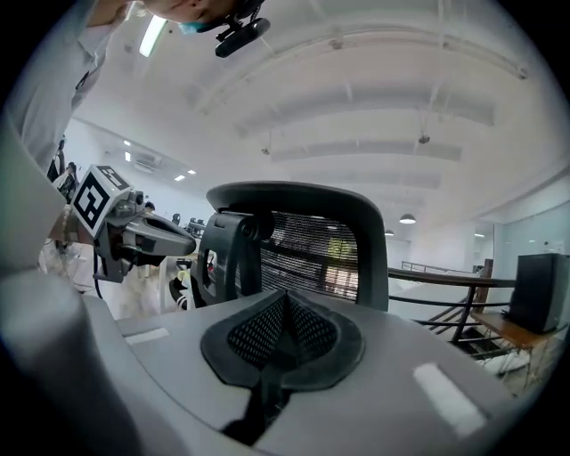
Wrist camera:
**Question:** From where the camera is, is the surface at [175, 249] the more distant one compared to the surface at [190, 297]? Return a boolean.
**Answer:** false

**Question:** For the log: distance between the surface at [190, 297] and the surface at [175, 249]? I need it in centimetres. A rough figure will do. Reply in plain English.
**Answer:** 78 centimeters or so.

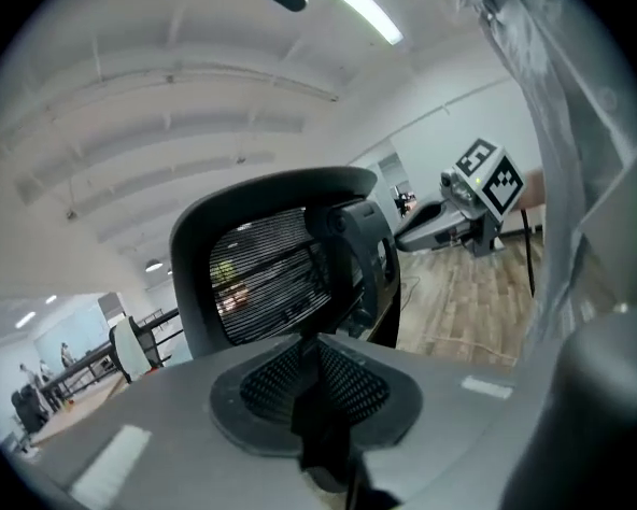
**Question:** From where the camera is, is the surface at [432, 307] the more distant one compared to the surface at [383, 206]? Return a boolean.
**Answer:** false

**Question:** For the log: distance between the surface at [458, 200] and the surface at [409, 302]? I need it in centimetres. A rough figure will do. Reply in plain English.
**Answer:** 176 centimeters or so.

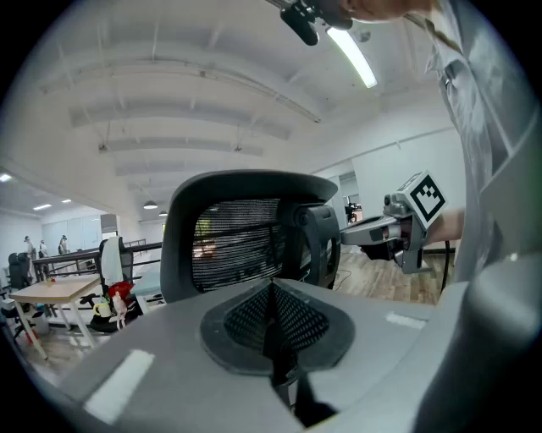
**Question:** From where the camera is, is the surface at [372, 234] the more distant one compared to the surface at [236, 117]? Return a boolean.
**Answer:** false

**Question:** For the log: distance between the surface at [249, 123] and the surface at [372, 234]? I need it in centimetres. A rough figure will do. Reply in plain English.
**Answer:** 383 centimeters or so.

